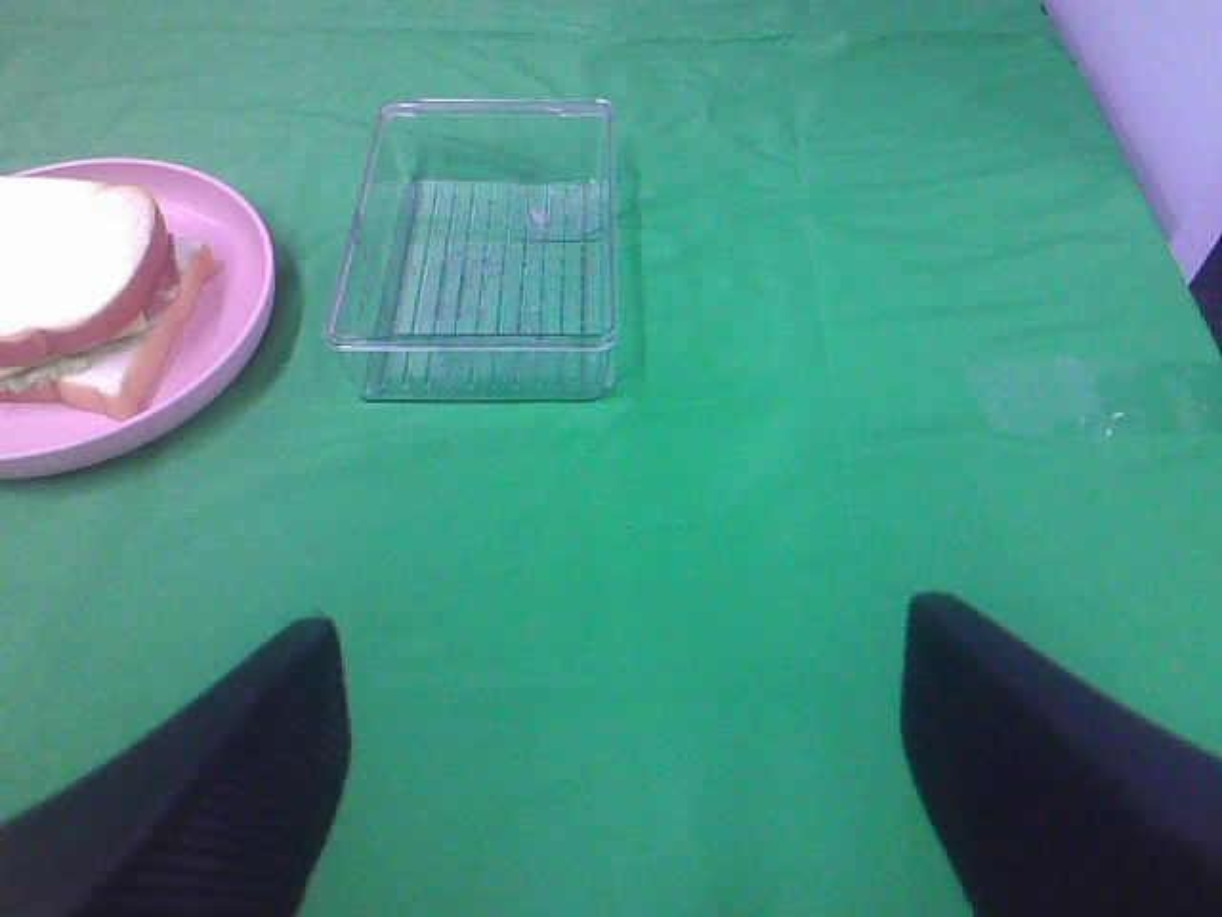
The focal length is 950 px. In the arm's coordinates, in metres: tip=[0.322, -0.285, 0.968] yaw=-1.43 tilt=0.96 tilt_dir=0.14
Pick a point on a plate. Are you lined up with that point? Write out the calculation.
Plate: pixel (44, 438)
Where the gripper would land if it went straight down: below the picture
Gap right in the picture ≈ -0.247 m
Gap up in the picture ≈ 0.197 m
Picture right, in the arm's axes = (cos(yaw), sin(yaw)) = (cos(-1.43), sin(-1.43)) = (0.140, -0.990)
Picture up, in the arm's axes = (-sin(yaw), cos(yaw)) = (0.990, 0.140)
Move = gap right × picture right + gap up × picture up = -0.247 × (0.140, -0.990) + 0.197 × (0.990, 0.140) = (0.160, 0.272) m
Target = tip + move = (0.322, -0.285) + (0.160, 0.272) = (0.482, -0.013) m
Length of the move = √(0.160² + 0.272²) = 0.316 m
Lined up (within 0.02 m)? 0.316 ≥ 0.02, so no
